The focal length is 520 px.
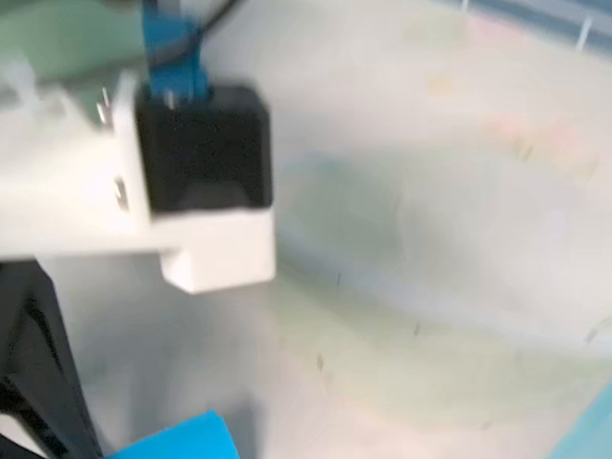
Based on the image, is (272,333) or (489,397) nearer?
(489,397)

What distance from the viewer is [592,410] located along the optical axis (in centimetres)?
19.3

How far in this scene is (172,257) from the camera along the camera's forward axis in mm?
142

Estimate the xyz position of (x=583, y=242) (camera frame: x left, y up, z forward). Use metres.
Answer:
(-0.148, -0.007, 0.258)

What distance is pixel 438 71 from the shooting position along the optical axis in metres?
0.393

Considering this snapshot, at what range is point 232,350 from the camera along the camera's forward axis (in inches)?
9.39

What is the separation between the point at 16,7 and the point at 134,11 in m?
0.061

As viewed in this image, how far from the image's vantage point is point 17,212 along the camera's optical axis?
4.92 inches

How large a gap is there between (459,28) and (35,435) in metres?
0.401

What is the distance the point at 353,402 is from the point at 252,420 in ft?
0.139

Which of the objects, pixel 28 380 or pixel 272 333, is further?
pixel 272 333

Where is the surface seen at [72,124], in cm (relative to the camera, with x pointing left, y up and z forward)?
(5.4, 2.1, 13.9)

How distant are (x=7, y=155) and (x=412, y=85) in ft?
0.994

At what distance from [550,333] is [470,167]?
12.1cm

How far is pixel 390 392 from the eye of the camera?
212 mm

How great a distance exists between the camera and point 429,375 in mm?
215

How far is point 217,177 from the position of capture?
0.132 meters

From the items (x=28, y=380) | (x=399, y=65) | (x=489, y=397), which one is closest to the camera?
(x=28, y=380)

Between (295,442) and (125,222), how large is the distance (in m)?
0.114

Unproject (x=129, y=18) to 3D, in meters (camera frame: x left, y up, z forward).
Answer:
(0.103, 0.115, 0.361)

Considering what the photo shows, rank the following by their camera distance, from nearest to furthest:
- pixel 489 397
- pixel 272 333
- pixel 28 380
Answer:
pixel 28 380
pixel 489 397
pixel 272 333

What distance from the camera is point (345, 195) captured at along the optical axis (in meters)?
0.308

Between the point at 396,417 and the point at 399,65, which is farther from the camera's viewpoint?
the point at 399,65
